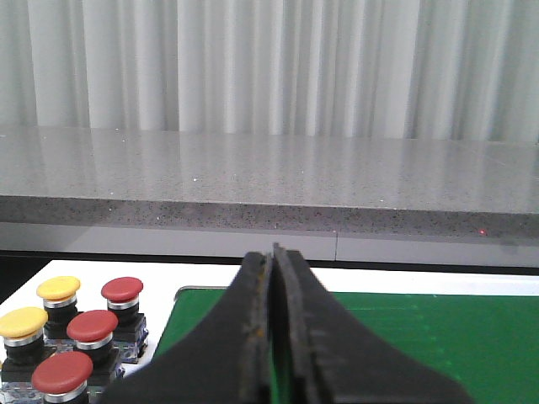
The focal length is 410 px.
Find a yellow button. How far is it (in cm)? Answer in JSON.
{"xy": [59, 288], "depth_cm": 39.1}
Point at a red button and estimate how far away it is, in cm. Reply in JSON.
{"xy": [61, 374], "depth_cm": 28.2}
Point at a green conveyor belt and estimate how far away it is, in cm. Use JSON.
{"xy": [480, 340], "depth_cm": 33.7}
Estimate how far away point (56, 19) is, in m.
1.10
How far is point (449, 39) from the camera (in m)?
1.10
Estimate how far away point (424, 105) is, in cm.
116.9
